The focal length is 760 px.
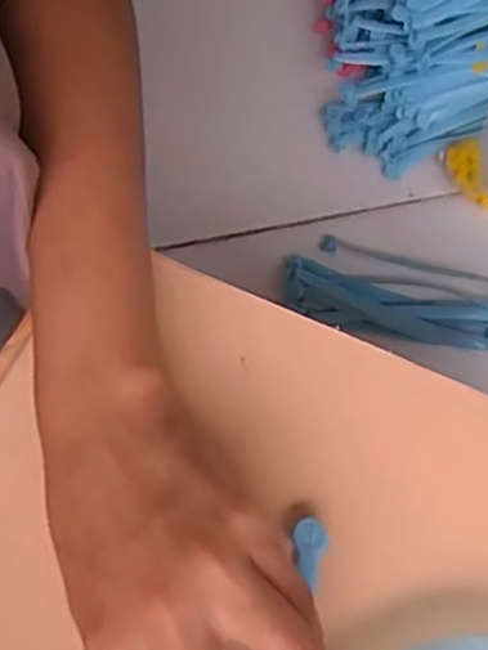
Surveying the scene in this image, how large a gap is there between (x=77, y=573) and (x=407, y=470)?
5.15 inches

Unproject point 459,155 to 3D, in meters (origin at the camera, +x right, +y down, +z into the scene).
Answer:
(0.178, -0.141, 0.603)

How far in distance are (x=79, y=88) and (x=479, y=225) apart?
400 mm

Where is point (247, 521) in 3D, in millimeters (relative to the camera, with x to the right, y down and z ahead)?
(2, 64, 264)

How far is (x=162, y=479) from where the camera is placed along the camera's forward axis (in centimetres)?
26.8

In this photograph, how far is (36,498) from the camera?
12.40 inches

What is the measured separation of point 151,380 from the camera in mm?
288

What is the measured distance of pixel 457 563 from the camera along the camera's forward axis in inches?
11.72

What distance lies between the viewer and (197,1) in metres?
0.755

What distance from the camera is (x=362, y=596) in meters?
0.296

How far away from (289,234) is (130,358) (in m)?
0.349

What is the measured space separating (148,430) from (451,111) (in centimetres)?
42.8

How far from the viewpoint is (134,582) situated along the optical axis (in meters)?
0.253

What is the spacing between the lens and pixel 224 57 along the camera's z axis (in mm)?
750

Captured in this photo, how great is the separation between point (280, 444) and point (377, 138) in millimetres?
364

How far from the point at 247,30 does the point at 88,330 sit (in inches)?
21.35

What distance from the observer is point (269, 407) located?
32.2cm

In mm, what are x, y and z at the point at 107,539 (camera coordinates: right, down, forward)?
(-43, 68, 263)
